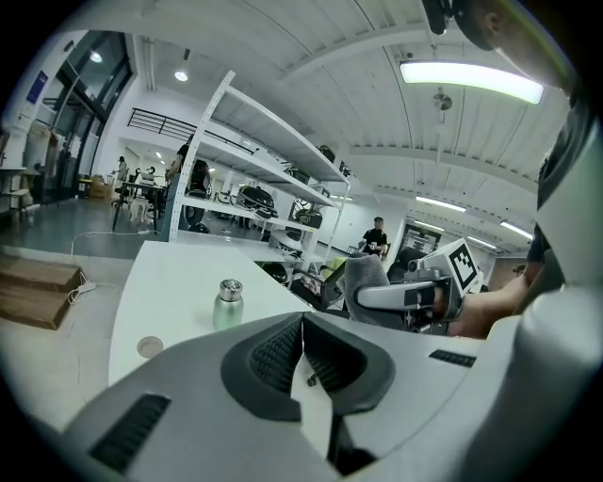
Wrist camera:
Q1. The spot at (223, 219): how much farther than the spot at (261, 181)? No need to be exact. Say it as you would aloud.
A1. three hundred forty-two centimetres

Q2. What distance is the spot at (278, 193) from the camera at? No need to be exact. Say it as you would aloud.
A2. four hundred eighty-one centimetres

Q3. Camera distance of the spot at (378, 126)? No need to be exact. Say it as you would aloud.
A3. one hundred seventy-four centimetres

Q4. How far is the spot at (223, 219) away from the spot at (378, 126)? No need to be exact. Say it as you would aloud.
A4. five hundred forty-eight centimetres

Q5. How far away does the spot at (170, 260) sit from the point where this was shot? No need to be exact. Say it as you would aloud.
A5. fifty-one centimetres

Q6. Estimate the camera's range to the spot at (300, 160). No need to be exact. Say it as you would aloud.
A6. one hundred seventy-five centimetres

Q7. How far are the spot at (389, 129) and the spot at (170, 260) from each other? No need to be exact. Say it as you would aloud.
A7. three hundred centimetres

